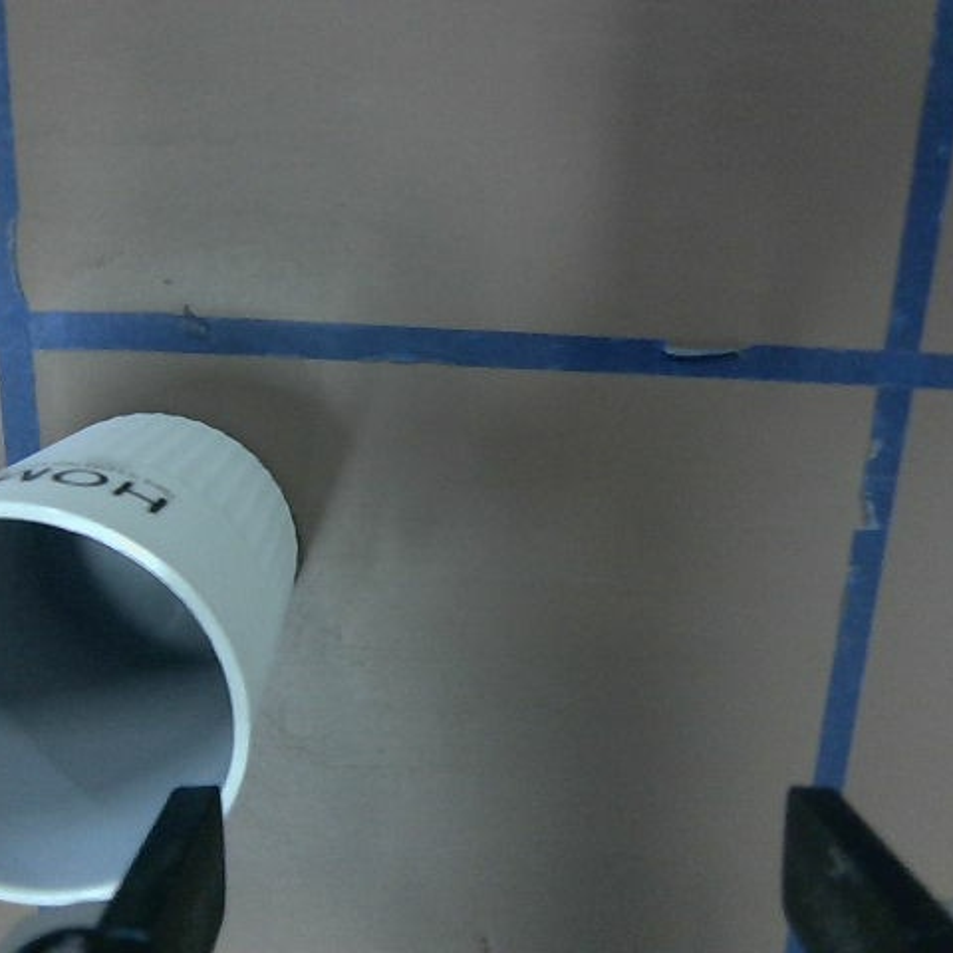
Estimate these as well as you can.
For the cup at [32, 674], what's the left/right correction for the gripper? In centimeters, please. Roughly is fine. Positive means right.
-12
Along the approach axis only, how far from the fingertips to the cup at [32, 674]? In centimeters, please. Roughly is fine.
8
